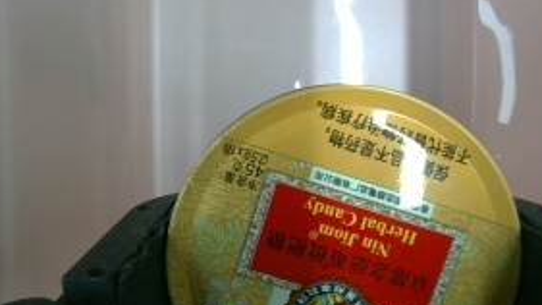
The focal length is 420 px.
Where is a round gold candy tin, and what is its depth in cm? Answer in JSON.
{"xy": [342, 263], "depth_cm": 7.9}
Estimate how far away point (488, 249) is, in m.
0.080
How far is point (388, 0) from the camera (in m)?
0.209
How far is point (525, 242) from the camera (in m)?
0.082
